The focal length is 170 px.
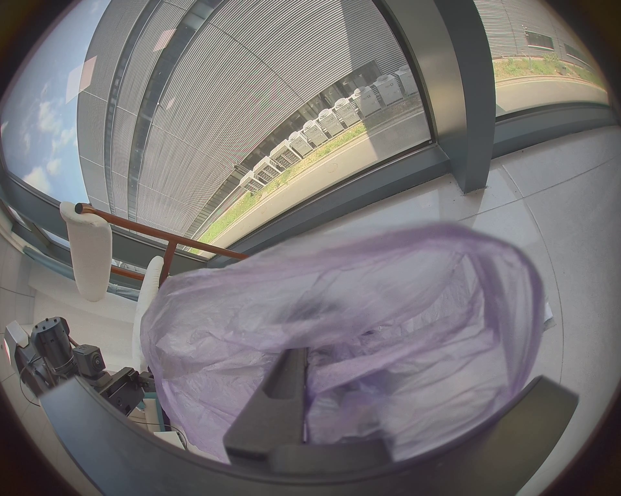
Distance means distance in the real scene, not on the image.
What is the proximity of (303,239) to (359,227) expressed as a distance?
21.4cm

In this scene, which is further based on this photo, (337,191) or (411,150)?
(337,191)

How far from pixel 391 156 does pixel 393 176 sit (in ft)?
0.225

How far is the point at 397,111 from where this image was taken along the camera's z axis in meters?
0.292

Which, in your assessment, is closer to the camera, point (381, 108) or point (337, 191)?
point (381, 108)

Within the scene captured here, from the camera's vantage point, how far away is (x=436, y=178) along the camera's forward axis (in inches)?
14.04

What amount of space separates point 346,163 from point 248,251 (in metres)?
0.584

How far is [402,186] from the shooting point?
396 mm

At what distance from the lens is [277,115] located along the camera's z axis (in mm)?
328

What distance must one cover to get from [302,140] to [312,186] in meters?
0.164

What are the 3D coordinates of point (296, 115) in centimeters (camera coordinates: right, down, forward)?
(-3.1, -30.9, 33.0)

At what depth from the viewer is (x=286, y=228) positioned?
0.618 meters

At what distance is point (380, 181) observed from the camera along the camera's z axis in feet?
1.361

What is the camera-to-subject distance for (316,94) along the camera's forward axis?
0.281 metres

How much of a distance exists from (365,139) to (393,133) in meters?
0.075

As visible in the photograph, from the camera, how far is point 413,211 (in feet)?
1.252

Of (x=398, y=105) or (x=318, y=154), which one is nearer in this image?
(x=398, y=105)

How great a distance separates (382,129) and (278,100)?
0.835ft

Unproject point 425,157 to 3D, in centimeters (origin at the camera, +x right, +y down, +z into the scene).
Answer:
(29.5, -23.1, 34.4)

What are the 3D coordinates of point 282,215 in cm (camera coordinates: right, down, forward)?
(-10.8, -13.1, 66.9)

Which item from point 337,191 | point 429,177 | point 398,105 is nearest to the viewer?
point 398,105

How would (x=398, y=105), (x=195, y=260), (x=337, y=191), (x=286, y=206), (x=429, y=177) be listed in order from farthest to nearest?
1. (x=195, y=260)
2. (x=286, y=206)
3. (x=337, y=191)
4. (x=429, y=177)
5. (x=398, y=105)

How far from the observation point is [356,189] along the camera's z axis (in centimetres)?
46.0
